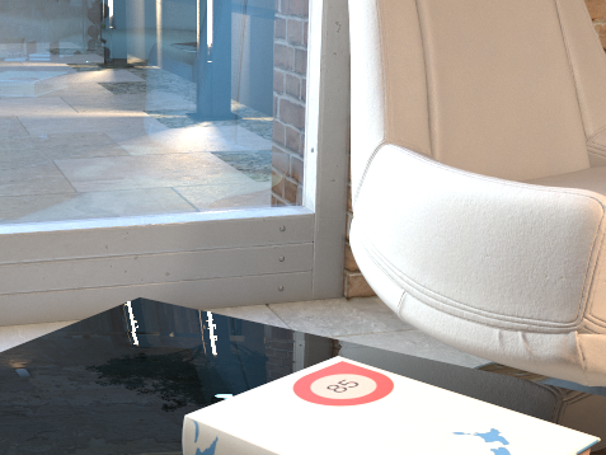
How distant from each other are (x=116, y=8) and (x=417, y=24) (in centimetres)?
75

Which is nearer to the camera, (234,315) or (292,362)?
(292,362)

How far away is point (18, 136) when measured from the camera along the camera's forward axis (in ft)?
8.44

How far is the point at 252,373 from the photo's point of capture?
1.40 meters

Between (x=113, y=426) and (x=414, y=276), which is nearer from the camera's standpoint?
(x=113, y=426)

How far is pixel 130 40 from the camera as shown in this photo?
2614mm

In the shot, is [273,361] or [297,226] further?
[297,226]

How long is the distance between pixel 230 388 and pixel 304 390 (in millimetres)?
175

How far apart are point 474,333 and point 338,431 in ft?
2.14

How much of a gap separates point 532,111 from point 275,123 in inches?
26.6

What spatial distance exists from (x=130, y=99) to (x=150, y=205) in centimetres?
26

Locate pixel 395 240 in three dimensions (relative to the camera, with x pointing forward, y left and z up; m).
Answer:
(1.93, -0.16, -0.03)

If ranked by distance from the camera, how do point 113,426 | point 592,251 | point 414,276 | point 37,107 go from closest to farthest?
point 113,426, point 592,251, point 414,276, point 37,107

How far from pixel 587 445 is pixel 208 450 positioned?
37cm

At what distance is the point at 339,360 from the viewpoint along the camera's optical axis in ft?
4.23

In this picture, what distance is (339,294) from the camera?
9.45 feet

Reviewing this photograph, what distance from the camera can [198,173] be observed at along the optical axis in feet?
9.00

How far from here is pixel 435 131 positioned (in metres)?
2.20

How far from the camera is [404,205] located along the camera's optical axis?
6.24 feet

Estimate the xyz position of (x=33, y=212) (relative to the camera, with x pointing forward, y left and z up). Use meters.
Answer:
(2.62, 0.64, 0.04)

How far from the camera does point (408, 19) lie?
2.20m

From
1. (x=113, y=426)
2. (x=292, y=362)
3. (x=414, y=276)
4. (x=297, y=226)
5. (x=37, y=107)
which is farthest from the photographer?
(x=297, y=226)

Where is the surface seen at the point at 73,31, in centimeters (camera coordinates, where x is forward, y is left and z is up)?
(256, 53, 45)
